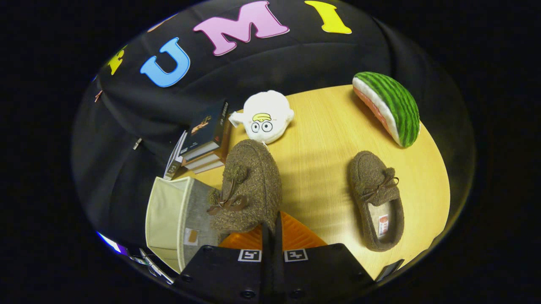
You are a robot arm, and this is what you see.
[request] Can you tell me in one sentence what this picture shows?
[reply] A fisheye view from a gripper shows a pair of brown shoes and several other items on a light wooden table.
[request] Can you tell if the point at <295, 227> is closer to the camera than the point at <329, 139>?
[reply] Yes
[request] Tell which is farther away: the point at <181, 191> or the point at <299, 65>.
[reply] point at <299, 65>
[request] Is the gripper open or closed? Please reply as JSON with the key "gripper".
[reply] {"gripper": "closed"}
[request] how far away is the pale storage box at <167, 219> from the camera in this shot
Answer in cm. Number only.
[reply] 26.6
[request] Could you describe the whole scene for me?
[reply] A light wooden table holds brown lace-up shoes, a white plush toy with a face, a watermelon-shaped cushion, some books and a pale open box. Behind it is a dark backdrop with large colourful letters. The gripper's orange fingers and black mounts appear at the bottom of the round fisheye view.
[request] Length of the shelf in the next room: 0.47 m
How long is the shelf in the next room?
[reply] The shelf in the next room is 0.47 m long.
